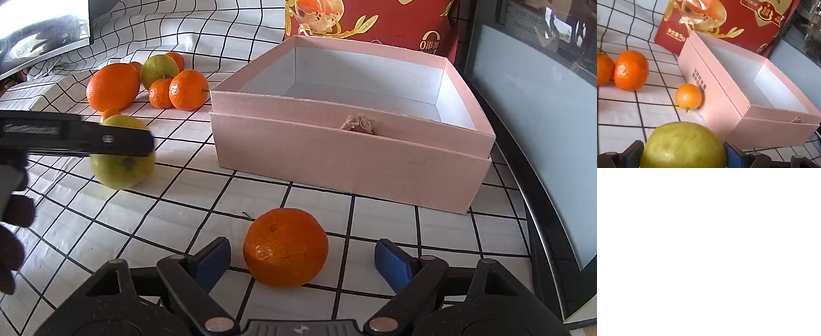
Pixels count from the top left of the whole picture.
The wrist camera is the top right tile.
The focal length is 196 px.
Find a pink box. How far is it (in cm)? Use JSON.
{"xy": [735, 94], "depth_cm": 19.9}
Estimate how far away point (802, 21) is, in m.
0.41
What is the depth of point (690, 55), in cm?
30.9
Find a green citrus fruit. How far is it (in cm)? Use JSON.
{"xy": [683, 159], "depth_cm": 11.1}
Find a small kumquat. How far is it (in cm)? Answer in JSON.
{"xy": [688, 96], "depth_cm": 23.7}
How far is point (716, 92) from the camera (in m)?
0.23
